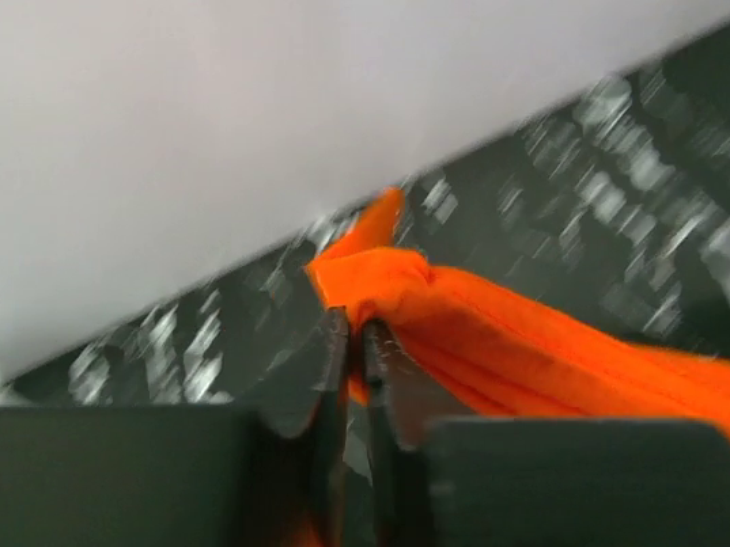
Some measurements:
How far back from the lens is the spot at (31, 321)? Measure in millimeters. Maybe 405 mm.
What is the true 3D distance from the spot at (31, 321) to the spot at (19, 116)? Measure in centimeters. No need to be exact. About 21 cm.
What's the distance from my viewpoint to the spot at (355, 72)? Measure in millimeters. The depth is 303 mm.
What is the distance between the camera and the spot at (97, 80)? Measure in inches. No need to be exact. I'd say 10 in.
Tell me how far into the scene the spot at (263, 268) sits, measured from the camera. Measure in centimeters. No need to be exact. 42 cm from the camera.
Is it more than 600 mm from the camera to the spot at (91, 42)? no
